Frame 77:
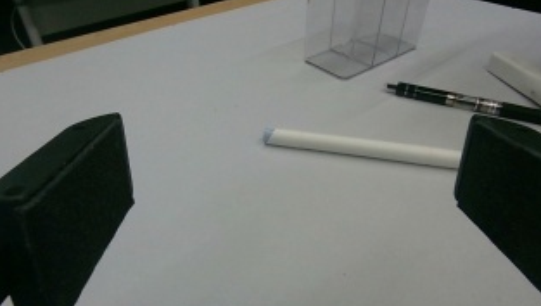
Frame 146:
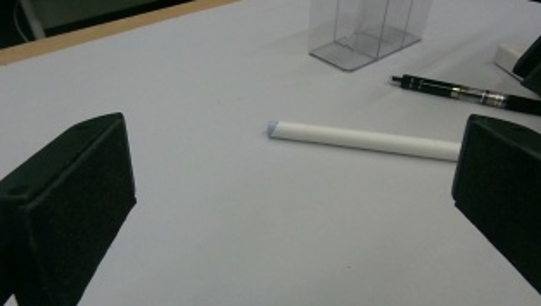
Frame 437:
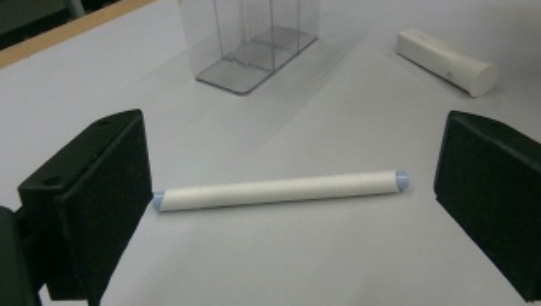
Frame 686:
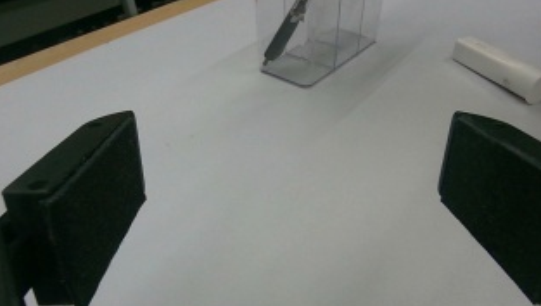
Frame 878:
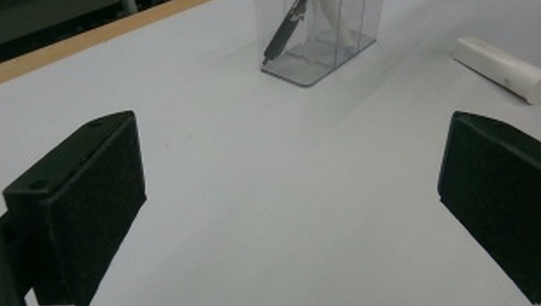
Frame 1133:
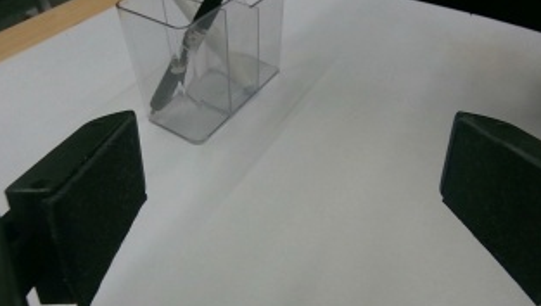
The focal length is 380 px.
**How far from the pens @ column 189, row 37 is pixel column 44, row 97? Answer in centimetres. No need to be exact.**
19

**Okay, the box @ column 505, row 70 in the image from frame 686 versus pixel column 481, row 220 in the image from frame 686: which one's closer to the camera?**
pixel column 481, row 220 in the image from frame 686

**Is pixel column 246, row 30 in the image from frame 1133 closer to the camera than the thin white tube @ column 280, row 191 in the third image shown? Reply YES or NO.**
NO

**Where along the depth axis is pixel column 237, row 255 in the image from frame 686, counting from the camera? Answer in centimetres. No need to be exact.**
20

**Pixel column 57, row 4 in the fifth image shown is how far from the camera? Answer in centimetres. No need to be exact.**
161

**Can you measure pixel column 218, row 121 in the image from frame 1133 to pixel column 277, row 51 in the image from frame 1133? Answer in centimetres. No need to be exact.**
9

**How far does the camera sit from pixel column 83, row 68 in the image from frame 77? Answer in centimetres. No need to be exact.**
39

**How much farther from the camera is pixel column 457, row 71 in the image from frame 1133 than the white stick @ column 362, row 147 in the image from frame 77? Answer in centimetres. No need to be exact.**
10

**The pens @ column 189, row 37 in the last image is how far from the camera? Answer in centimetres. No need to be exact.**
23

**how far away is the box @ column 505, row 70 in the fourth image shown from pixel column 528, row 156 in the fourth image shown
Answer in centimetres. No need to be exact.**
28

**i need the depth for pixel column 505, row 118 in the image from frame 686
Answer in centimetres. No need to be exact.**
29

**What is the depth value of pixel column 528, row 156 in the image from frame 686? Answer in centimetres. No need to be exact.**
7

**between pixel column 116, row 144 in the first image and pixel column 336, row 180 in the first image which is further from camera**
pixel column 336, row 180 in the first image

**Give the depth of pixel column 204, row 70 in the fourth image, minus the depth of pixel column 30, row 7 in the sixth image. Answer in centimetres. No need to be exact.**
-149

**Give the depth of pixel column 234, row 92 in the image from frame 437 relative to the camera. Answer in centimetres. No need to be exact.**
31

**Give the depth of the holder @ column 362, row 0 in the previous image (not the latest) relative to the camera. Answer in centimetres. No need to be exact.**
34

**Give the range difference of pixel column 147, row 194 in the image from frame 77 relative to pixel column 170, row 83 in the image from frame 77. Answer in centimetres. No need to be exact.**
-12

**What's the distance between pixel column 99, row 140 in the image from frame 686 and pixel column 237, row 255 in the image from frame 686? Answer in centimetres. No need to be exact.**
14

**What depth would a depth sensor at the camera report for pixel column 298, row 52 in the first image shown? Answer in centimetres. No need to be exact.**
42

